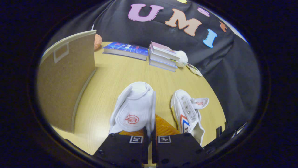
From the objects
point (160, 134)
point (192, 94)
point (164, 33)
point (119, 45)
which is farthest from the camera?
point (164, 33)

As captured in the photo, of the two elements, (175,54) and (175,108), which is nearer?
(175,108)

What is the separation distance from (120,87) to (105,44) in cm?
51.3

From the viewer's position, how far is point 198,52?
657mm

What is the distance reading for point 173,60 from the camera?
377mm

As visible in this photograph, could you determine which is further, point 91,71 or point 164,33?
point 164,33

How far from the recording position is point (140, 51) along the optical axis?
379 millimetres

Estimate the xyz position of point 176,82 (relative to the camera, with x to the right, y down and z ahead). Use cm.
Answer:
(12.6, -2.7, 34.8)

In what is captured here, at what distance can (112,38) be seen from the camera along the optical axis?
53.4 cm

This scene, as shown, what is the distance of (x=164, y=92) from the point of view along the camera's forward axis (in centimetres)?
26.9

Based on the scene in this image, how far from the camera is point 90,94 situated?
16.8cm

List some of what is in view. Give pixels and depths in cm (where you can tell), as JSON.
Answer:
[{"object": "white canvas shoe", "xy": [133, 110]}, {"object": "storage box", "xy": [67, 79]}, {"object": "wooden table", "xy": [111, 77], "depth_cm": 24.0}, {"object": "orange ball", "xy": [97, 41], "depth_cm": 29.5}, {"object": "blue book", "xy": [126, 50], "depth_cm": 34.6}]

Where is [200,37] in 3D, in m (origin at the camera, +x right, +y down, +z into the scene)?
(0.540, -0.607, 0.514)

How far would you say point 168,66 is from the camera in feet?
1.280

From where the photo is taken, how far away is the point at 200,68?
2.597 feet

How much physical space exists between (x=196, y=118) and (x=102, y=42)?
2.701ft

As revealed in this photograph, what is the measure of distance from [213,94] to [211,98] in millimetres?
113

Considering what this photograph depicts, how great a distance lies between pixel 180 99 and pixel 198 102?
0.178ft
